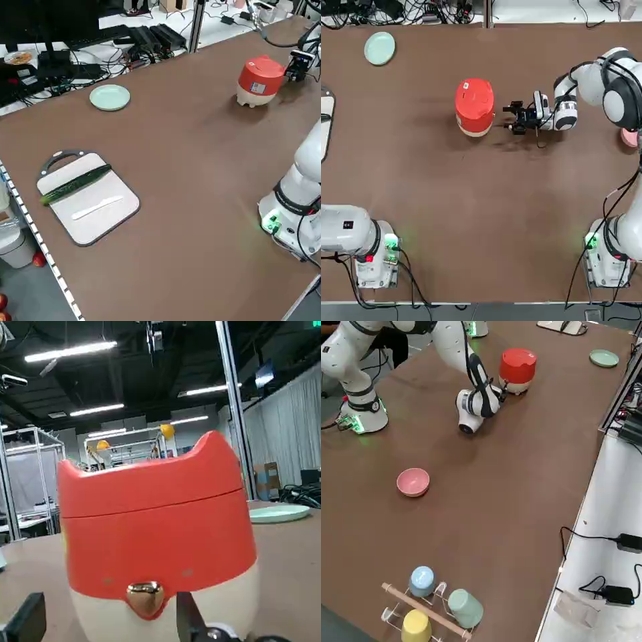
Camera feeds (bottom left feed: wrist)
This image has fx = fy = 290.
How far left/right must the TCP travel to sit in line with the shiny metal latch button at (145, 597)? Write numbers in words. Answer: right: two centimetres
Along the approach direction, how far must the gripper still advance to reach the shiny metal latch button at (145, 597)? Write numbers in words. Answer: three centimetres
